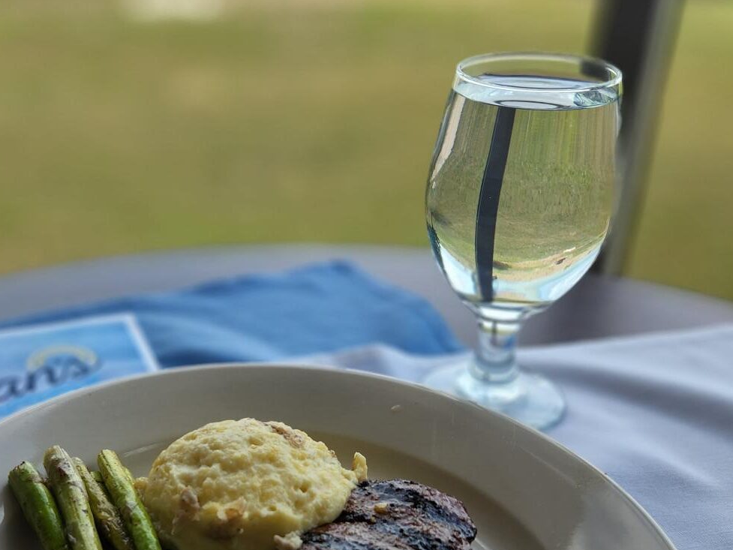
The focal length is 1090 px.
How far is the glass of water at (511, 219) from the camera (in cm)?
40.1
